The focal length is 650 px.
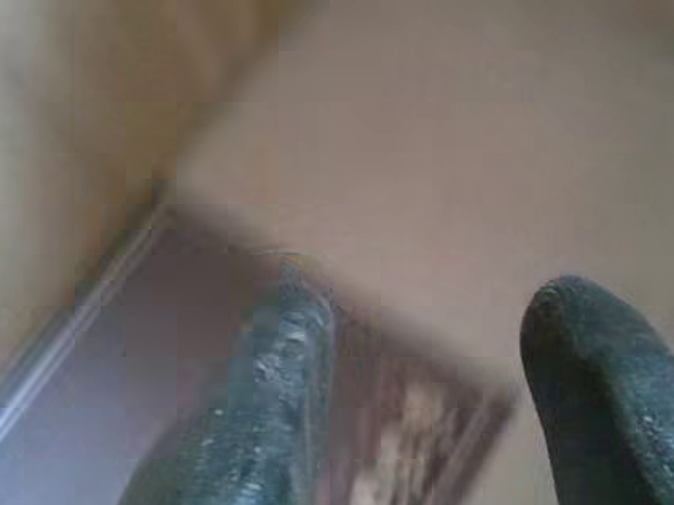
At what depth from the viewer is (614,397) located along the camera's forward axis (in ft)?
0.21

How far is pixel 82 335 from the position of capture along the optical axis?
691 millimetres

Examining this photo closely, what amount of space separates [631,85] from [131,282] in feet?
2.09

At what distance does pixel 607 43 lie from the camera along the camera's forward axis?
806 millimetres

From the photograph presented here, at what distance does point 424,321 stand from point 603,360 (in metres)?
0.61

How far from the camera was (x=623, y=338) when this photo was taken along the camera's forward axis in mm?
71

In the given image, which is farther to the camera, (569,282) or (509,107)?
(509,107)

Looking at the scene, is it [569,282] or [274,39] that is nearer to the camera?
[569,282]

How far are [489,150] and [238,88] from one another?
1.028ft

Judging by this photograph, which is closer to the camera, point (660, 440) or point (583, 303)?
point (660, 440)

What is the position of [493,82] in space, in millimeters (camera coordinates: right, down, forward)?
(192, -209, 796)

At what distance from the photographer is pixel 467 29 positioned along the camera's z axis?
0.82m

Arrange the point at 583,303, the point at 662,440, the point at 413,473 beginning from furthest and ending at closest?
the point at 413,473, the point at 583,303, the point at 662,440

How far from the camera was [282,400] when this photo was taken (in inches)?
2.64

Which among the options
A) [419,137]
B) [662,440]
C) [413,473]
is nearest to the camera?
[662,440]

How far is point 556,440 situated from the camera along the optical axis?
8.2 cm

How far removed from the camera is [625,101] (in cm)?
78.4

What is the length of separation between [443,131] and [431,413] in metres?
0.34

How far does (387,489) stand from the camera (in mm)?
620

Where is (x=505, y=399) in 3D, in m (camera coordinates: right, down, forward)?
(0.170, 0.148, 0.641)

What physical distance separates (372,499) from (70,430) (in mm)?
306

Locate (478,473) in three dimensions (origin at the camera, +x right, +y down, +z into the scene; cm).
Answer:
(13.9, 21.7, 62.0)

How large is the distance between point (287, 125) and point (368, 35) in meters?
0.16
